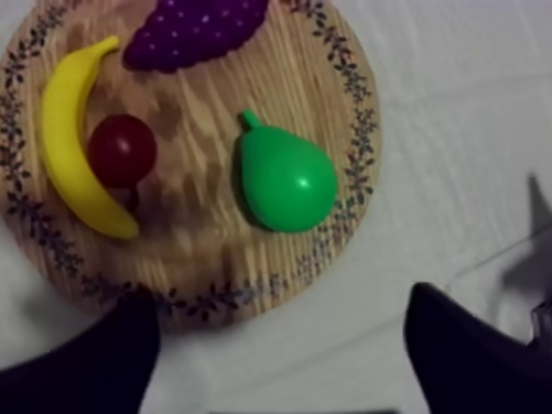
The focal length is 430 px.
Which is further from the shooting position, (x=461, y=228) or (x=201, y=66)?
(x=461, y=228)

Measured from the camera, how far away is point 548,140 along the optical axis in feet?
1.432

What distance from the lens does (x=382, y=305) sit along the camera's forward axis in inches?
14.48

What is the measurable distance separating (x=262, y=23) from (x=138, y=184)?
165mm

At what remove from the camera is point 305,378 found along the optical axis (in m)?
0.346

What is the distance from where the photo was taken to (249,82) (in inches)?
13.76

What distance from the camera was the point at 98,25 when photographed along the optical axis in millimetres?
312

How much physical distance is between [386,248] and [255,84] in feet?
0.603

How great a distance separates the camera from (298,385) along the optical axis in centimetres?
34.4

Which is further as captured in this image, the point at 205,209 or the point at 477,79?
the point at 477,79

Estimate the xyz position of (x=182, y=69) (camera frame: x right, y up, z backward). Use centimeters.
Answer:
(-7.8, 11.4, -33.5)

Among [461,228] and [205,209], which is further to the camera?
[461,228]

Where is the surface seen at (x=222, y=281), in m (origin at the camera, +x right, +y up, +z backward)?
(-0.042, -0.058, -0.331)

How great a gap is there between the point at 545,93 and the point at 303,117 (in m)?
0.332

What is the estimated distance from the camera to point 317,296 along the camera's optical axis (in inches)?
13.94

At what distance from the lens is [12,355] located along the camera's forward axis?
0.290 meters

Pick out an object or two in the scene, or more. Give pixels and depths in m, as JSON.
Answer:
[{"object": "grapes", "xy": [193, 26], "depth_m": 0.299}, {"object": "pear", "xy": [287, 178], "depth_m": 0.291}, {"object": "banana", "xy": [67, 165], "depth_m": 0.274}, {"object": "wooden board", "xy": [197, 259], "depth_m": 0.330}, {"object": "small red fruit", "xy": [121, 151], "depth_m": 0.278}]

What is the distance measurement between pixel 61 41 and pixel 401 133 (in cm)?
31.4
